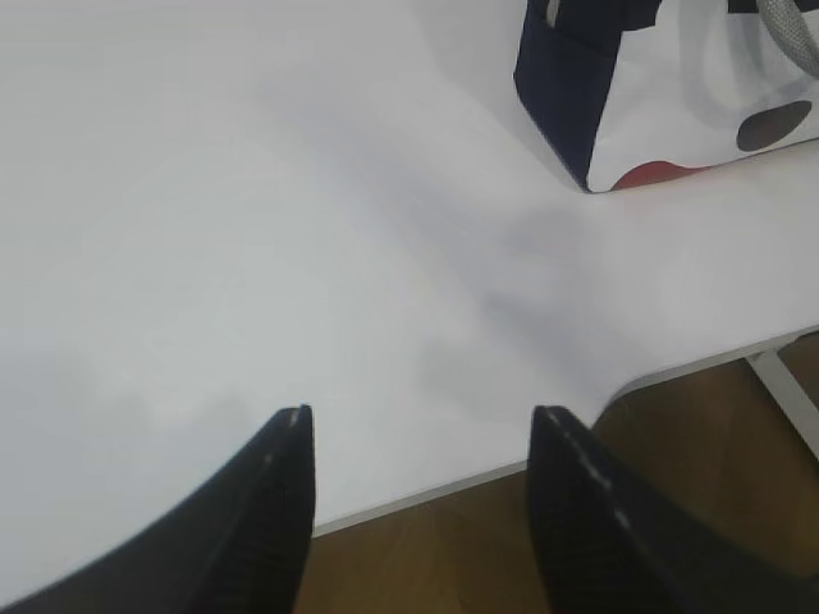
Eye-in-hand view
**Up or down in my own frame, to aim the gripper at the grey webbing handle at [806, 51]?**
up

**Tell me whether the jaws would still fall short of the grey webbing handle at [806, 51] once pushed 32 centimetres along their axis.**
No.

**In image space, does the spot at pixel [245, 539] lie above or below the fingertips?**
Below.

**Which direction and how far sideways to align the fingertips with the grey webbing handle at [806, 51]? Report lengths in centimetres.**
right: 20.3

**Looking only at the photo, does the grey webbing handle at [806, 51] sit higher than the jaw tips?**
Yes.

